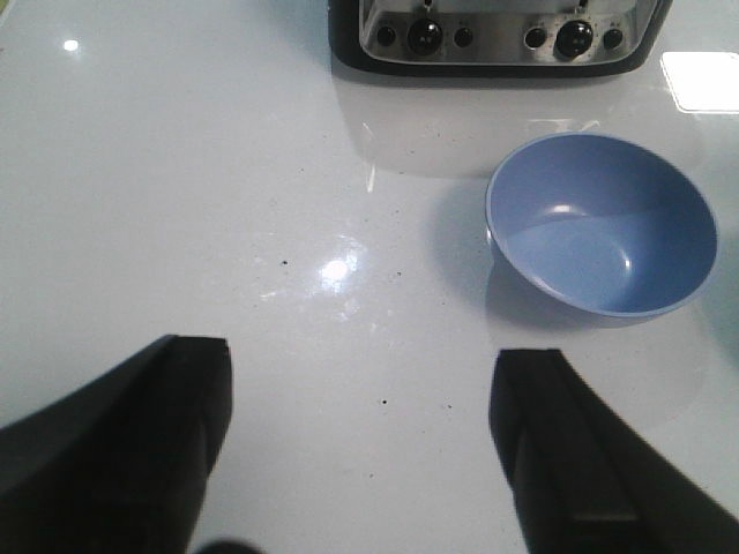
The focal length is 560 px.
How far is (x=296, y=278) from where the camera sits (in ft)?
1.24

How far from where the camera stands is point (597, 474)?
0.252 ft

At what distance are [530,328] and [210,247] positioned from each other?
0.22m

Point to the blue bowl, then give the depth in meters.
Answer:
[601,241], 0.388 meters

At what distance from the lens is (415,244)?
0.39 meters

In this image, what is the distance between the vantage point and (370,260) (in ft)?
1.26

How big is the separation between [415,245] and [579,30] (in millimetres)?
210

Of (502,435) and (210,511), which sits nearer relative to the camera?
(502,435)

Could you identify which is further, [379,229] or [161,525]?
[379,229]

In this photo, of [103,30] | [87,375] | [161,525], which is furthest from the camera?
[103,30]

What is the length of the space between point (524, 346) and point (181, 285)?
0.22 m

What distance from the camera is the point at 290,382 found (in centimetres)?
33.7

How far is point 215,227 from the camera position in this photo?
1.308 feet

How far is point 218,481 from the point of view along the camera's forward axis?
307mm

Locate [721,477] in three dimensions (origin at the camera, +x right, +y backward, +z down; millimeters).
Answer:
(190, -309, 123)

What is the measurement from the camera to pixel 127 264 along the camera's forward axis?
382 millimetres

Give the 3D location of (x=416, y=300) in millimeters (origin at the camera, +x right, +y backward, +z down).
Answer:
(30, -368, 32)

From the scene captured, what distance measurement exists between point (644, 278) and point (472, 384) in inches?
5.19
